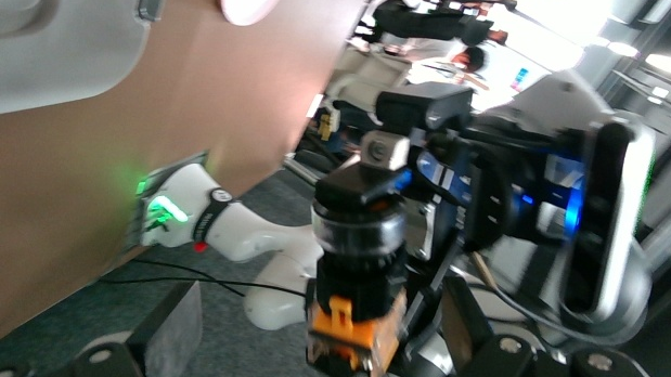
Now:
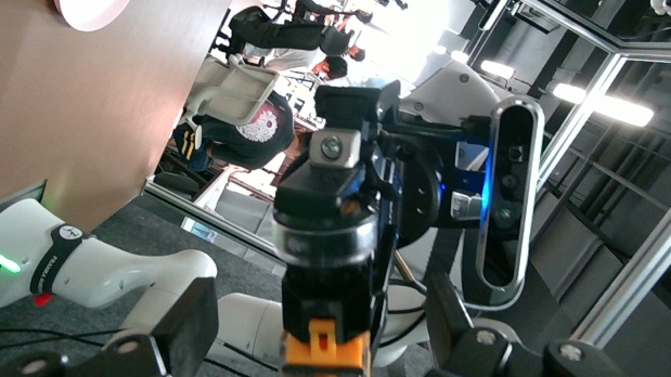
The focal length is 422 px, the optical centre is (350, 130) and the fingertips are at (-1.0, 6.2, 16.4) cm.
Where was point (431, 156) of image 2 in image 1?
[512, 166]
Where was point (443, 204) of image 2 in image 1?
[526, 216]
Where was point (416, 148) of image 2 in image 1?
[495, 157]
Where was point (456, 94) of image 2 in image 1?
[557, 104]
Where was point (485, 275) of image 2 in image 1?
[565, 298]
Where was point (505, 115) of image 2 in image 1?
[603, 132]
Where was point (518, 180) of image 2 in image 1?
[612, 205]
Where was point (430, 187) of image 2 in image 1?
[506, 198]
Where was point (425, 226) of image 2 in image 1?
[497, 236]
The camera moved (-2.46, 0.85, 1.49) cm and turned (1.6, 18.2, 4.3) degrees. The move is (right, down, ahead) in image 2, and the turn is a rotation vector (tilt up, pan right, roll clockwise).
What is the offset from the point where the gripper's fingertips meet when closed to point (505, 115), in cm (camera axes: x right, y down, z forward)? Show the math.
In image 1: (603, 132)
Lens distortion: small
Without the rotation = (603, 132) rotated by (-1.6, -18.2, -4.3) degrees = (445, 131)
Parallax in x = 445 - 505 = -60 px
Pixels from centre = 445 - 350 = 95 px
Depth = (focal length * move right - pixels from centre * move ahead) / parallax = (422 * (-2.46) - 95 * 1.49) / (-60) = (-1038.12 - 141.55) / (-60) = -1179.67 / (-60) = 19.7 cm
Right of the camera = (x - centre x) * depth / focal length = (505 - 350) * 19.7 / 422 = 7.2 cm
Down from the camera = (y - centre y) * depth / focal length = (115 - 130) * 19.7 / 422 = -0.7 cm
Offset = (right, down, depth) - fingertips = (7.2, -0.7, 19.7) - (-1.0, 6.2, 16.4) = (8.2, -6.9, 3.3) cm
If I closed now, would that point be between the fingertips? no
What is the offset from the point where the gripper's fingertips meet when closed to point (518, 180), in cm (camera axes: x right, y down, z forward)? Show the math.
In image 1: (612, 205)
Lens distortion: small
Without the rotation = (612, 205) rotated by (-1.6, -18.2, -4.3) degrees = (458, 194)
Parallax in x = 458 - 518 = -60 px
Pixels from centre = 458 - 350 = 108 px
Depth = (focal length * move right - pixels from centre * move ahead) / parallax = (422 * (-2.46) - 108 * 1.49) / (-60) = (-1038.12 - 160.92) / (-60) = -1199.04 / (-60) = 20.0 cm
Right of the camera = (x - centre x) * depth / focal length = (518 - 350) * 20.0 / 422 = 8.0 cm
Down from the camera = (y - centre y) * depth / focal length = (180 - 130) * 20.0 / 422 = 2.4 cm
Offset = (right, down, depth) - fingertips = (8.0, 2.4, 20.0) - (-1.0, 6.2, 16.4) = (9.0, -3.8, 3.6) cm
If I closed now, would that point be between the fingertips? no
